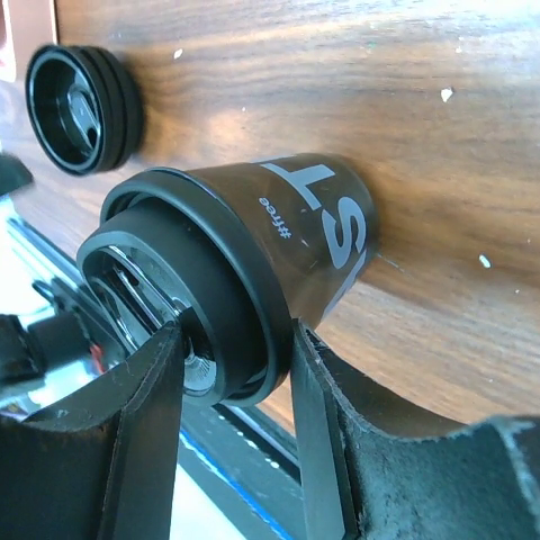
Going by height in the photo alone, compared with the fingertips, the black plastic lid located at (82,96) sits higher.
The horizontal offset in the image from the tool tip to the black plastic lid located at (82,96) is 0.114m left.
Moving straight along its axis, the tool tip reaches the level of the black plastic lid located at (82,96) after 0.219m.
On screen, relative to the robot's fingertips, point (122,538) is lower.
